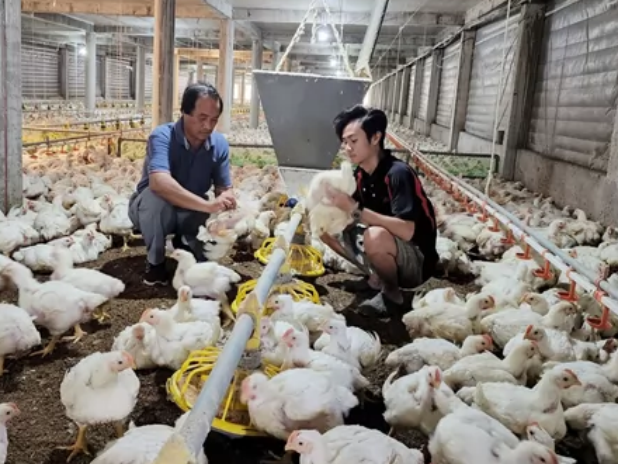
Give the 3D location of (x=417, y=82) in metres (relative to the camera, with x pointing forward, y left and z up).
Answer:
(22.71, -4.22, 5.85)

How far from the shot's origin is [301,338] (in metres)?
2.56

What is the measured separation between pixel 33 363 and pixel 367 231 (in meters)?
2.07

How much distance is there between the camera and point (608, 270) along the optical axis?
476 centimetres

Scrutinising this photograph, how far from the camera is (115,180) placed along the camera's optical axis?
699 cm

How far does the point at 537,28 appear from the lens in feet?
29.7

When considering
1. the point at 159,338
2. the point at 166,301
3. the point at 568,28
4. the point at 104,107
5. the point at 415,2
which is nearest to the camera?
the point at 159,338

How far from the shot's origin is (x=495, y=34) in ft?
39.3

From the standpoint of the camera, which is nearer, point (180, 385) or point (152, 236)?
point (180, 385)

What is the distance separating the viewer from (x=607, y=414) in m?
2.33

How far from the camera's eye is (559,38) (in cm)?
849

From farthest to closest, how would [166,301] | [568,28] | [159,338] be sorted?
[568,28], [166,301], [159,338]

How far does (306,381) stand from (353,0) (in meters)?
12.5

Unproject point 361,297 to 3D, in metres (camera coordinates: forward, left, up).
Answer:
(4.18, -0.37, -0.47)

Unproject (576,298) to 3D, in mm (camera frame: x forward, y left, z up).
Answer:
(3731, -1643, -409)

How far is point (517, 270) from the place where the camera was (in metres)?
4.25

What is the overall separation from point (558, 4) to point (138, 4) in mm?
11041

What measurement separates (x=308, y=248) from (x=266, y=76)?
5.64 ft

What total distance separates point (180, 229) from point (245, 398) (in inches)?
92.9

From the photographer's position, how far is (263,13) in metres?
15.5

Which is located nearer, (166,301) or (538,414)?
(538,414)

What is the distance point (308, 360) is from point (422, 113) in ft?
65.9

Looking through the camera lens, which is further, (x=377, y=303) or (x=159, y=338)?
(x=377, y=303)
